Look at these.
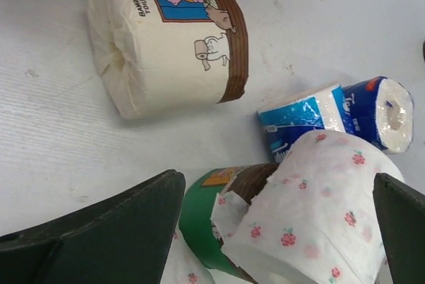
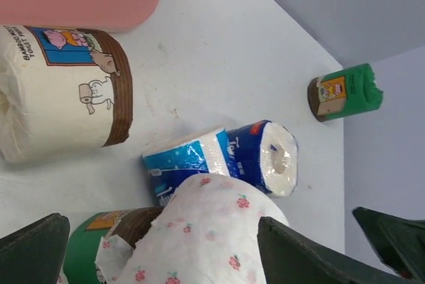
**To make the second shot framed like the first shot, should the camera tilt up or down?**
down

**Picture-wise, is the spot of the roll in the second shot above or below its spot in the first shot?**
below

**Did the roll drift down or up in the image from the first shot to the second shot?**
down

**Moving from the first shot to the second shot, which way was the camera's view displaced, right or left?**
right

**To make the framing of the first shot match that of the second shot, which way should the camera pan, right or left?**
right

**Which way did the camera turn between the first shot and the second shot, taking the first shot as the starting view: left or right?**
right

